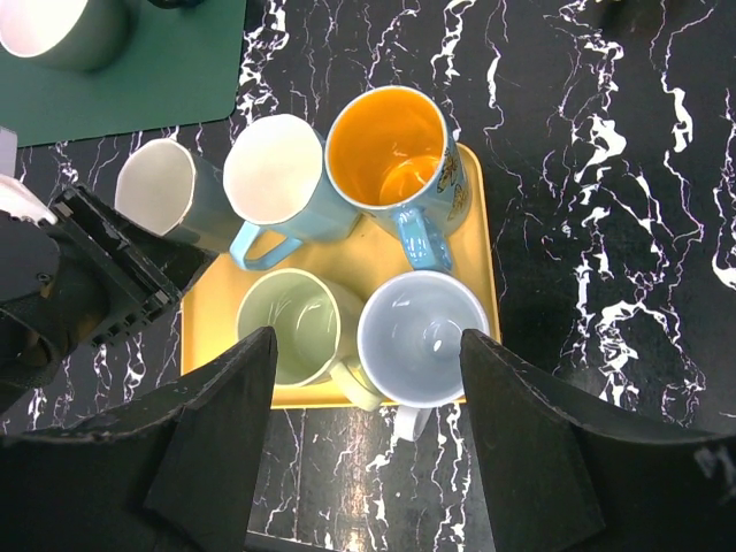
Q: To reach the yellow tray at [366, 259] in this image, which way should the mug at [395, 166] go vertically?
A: Down
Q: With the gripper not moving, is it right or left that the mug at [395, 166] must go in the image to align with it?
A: Left
